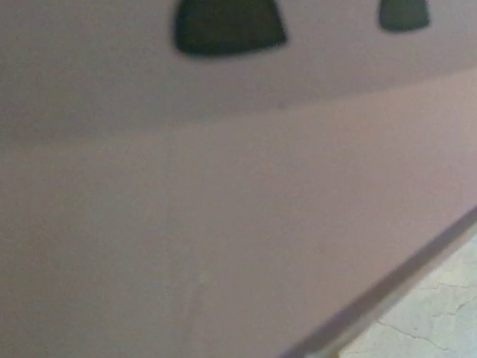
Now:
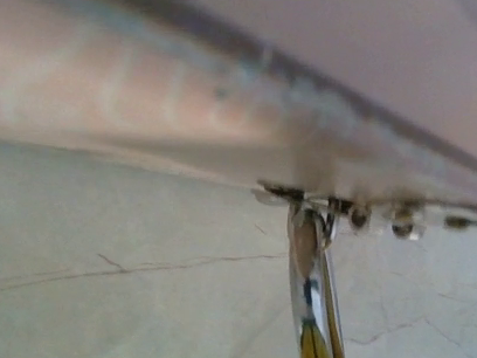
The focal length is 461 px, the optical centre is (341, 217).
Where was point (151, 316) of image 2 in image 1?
out of view
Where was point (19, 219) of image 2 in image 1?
out of view
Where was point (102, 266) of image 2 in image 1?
out of view
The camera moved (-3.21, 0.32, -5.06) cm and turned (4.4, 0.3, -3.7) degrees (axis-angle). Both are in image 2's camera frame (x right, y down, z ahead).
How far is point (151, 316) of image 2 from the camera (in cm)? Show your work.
In image 1: out of view, so can't triangulate
Depth ~ 12.2 cm
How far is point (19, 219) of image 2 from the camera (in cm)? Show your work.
In image 1: out of view, so can't triangulate
Depth ~ 9.5 cm
